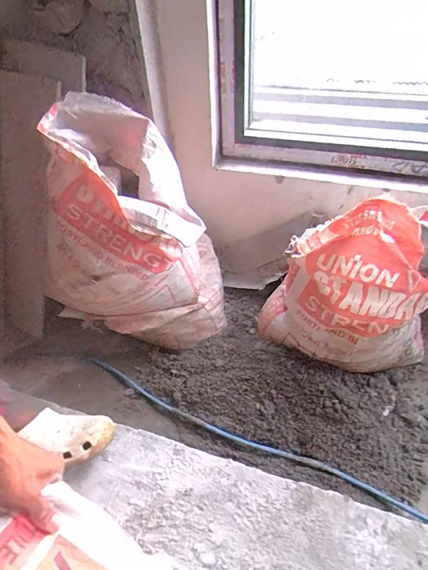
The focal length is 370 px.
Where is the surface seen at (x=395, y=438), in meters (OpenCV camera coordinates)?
(0.336, 0.284, 0.684)

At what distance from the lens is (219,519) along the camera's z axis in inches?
22.77

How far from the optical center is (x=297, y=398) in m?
0.707

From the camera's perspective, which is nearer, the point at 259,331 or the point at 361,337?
the point at 361,337

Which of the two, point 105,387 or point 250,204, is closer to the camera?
point 105,387

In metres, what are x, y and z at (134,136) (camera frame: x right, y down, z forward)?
(-0.157, -0.291, 0.727)

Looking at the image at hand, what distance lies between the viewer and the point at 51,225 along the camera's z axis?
68.8 cm

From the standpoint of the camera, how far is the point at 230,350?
818 millimetres

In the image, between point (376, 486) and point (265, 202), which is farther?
point (265, 202)

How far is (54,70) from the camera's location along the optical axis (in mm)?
715

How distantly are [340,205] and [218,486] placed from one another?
2.023 ft

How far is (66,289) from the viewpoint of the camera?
2.409 ft

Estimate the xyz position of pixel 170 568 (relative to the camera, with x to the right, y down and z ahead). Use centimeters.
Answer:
(-5.4, 35.5, 46.3)

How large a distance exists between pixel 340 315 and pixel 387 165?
0.353m

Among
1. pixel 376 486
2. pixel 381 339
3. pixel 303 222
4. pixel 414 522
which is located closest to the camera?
pixel 414 522

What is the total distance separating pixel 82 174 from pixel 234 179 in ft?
1.235

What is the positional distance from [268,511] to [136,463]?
0.237m

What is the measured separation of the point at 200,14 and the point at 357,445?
2.680 feet

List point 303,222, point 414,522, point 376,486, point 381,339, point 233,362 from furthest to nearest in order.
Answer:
1. point 303,222
2. point 233,362
3. point 381,339
4. point 376,486
5. point 414,522

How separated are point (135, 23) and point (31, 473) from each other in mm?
706

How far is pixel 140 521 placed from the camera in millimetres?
570

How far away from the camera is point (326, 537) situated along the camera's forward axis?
0.558m

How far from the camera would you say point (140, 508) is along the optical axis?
0.601m
